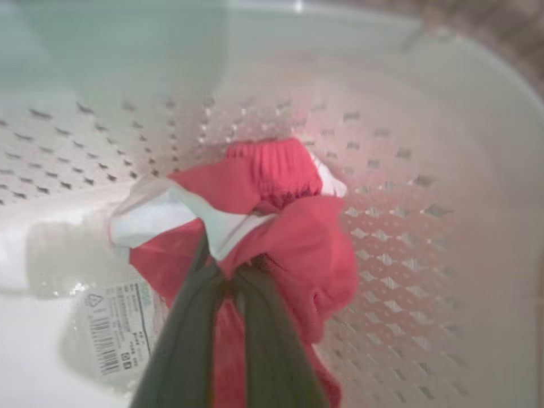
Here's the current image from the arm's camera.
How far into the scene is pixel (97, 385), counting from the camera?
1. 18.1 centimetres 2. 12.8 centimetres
1. 18.1 centimetres
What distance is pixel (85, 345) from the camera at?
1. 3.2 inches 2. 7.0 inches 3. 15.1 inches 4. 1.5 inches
2. 7.0 inches
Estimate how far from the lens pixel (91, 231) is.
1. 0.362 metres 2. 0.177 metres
2. 0.177 metres
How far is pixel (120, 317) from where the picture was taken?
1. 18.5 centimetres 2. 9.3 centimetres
1. 18.5 centimetres
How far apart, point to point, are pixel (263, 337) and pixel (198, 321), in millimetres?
16 millimetres
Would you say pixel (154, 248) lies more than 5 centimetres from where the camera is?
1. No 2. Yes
2. Yes
